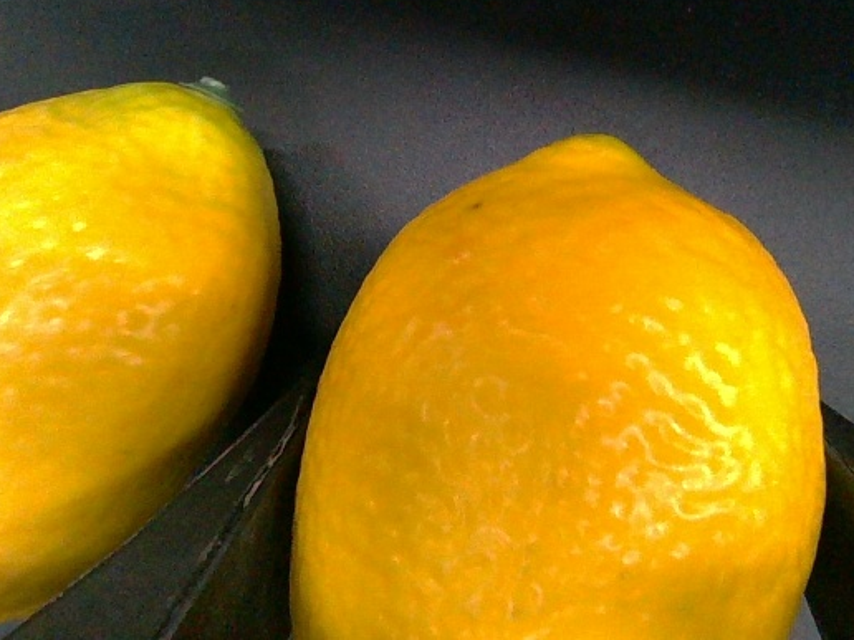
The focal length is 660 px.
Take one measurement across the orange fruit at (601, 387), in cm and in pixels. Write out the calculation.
Physical size ~ 5.5 cm
Edges: (320, 387), (816, 387)
Apparent size = 816 - 320 = 496 px
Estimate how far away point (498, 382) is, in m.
0.062
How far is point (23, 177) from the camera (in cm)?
7.8
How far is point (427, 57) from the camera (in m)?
0.126
